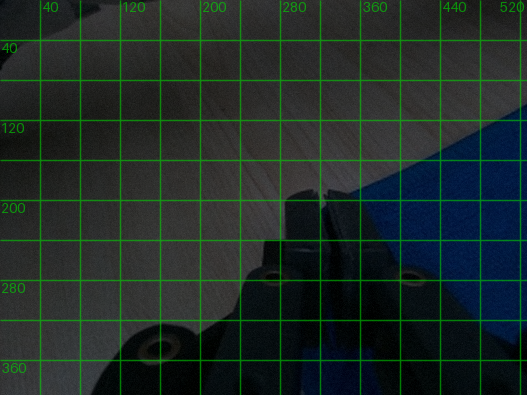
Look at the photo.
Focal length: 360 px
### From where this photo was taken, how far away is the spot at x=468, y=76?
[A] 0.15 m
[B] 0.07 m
A

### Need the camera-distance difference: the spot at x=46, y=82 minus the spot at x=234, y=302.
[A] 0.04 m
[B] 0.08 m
B

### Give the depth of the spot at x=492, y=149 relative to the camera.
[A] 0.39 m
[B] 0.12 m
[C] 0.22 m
B

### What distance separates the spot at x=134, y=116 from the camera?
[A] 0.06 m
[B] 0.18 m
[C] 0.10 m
B

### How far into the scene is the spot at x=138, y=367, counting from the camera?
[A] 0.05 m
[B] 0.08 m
A

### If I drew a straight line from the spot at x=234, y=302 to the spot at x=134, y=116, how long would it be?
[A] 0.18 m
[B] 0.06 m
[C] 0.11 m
C

